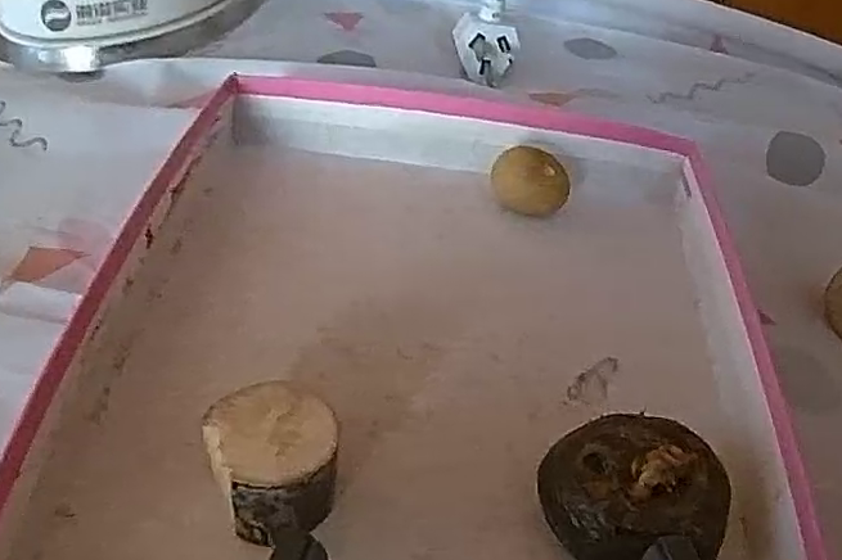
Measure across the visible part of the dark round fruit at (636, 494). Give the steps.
Real size ≈ 4.7 cm
Opposite edges: (544, 515), (727, 475)
Size in the image = √((727 − 544)² + (515 − 475)²) = 187 px
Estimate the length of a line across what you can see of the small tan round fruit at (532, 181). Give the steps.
Real size ≈ 2.9 cm
Opposite edges: (491, 181), (570, 181)
Size in the image = 570 − 491 = 79 px
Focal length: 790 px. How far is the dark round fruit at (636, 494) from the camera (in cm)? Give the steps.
Depth = focal length × real size ÷ size in the image = 790 × 4.7 ÷ 187 = 19.9 cm
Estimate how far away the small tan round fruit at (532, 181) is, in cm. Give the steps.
Depth = focal length × real size ÷ size in the image = 790 × 2.9 ÷ 79 = 29.0 cm
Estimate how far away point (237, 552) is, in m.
0.180
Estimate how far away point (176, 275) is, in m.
0.243
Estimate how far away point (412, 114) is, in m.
0.298
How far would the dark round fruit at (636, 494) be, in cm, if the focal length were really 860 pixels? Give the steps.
Depth = focal length × real size ÷ size in the image = 860 × 4.7 ÷ 187 = 21.6 cm
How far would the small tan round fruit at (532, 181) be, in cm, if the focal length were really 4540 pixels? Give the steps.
Depth = focal length × real size ÷ size in the image = 4540 × 2.9 ÷ 79 = 166.7 cm
